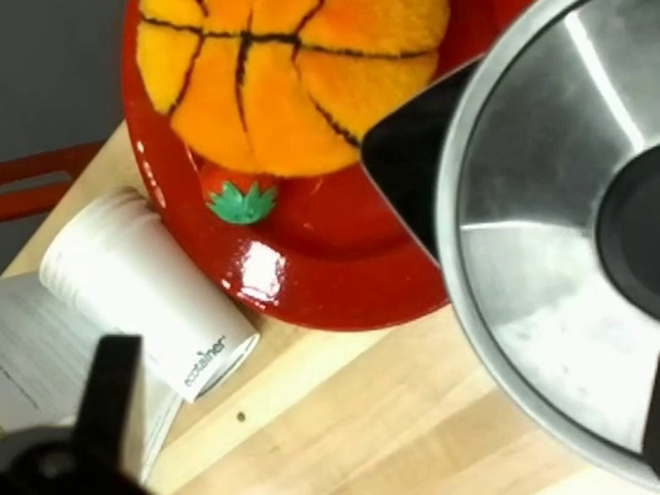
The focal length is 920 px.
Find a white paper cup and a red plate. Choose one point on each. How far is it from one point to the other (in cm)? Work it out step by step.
White paper cup: pixel (147, 292), depth ≈ 51.1 cm
Red plate: pixel (357, 292), depth ≈ 48.1 cm
Difference across the image ≈ 11.2 cm
Depth difference = 51.1 − 48.1 = 3.0 cm
Straight-line distance = √(difference across the image² + depth difference²) = √(11.2² + 3.0²) = 11.6 cm
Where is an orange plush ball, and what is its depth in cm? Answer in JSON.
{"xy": [292, 9], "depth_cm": 37.3}
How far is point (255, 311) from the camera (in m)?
0.545
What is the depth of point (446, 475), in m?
0.491
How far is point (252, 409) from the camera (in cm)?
56.3
